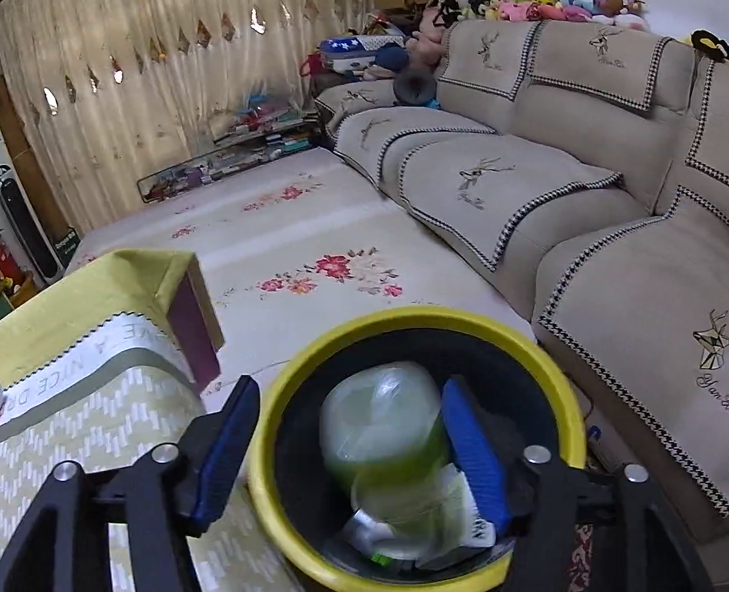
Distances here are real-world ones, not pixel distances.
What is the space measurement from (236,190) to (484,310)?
1.588 m

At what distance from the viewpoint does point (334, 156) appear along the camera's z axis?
2.091 metres

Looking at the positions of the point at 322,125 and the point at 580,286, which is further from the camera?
the point at 322,125

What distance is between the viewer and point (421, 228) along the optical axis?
1324 mm

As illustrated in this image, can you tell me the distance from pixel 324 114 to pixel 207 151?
3.000ft

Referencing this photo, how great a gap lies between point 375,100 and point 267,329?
4.663ft

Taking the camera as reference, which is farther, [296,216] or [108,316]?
[296,216]

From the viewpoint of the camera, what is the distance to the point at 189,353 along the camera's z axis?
505 mm

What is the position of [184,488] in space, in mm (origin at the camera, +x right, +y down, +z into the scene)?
(-40, 43, 65)

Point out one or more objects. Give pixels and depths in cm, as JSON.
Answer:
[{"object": "beige sofa", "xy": [648, 261], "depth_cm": 58.9}, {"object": "yellow-rimmed trash bin", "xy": [295, 526], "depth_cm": 19.9}, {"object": "floral mat", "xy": [307, 261], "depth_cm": 125.7}]

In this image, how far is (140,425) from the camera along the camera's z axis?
197 millimetres

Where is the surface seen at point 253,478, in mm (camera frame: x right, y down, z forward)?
(-73, 122, 210)

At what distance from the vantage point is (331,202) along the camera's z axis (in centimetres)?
160.1

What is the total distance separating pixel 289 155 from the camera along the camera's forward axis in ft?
7.381

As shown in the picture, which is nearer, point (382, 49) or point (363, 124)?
point (363, 124)

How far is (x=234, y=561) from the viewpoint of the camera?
14.3cm

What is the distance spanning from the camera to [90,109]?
178.5 cm

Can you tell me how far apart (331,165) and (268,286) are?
1076mm
